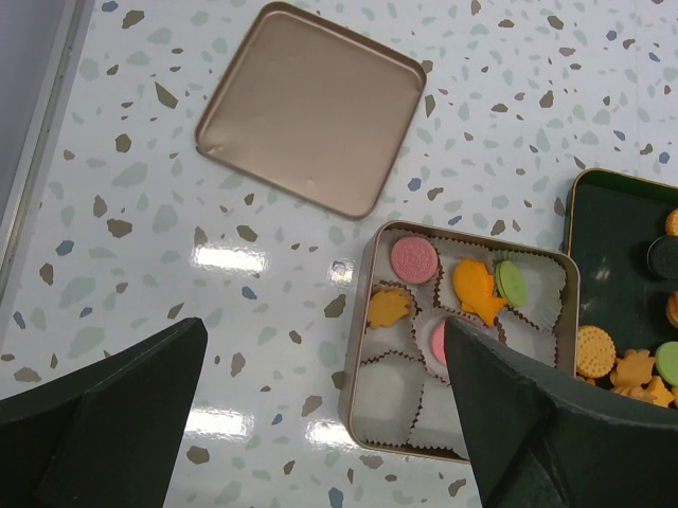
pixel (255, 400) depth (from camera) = 14.1 in
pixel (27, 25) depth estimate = 15.6 in
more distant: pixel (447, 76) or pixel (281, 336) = Pixel (447, 76)
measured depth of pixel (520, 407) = 3.4 in
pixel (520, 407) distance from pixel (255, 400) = 12.2 in
